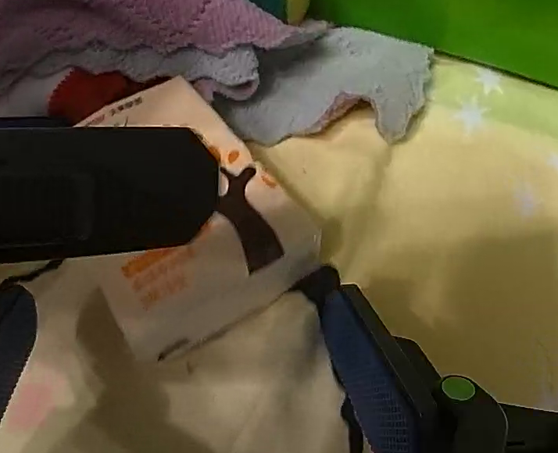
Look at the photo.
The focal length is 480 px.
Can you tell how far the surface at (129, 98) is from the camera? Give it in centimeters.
Roughly 14.1 centimeters from the viewpoint.
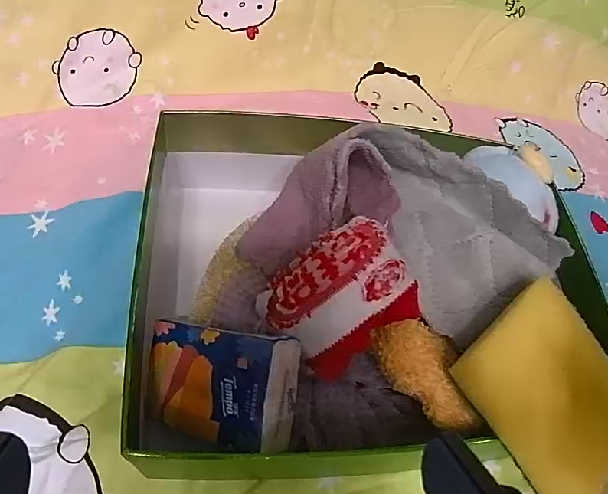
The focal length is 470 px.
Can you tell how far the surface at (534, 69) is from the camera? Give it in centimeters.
Roughly 47.8 centimeters from the viewpoint.
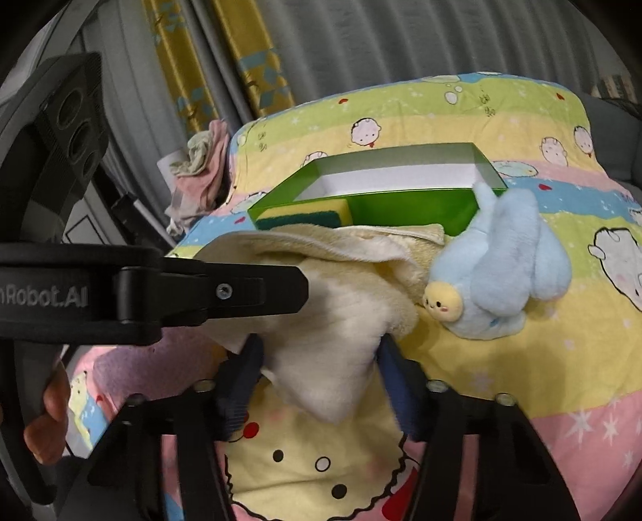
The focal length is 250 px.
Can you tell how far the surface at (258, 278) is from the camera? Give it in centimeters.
Roughly 8.9 centimeters from the viewpoint.
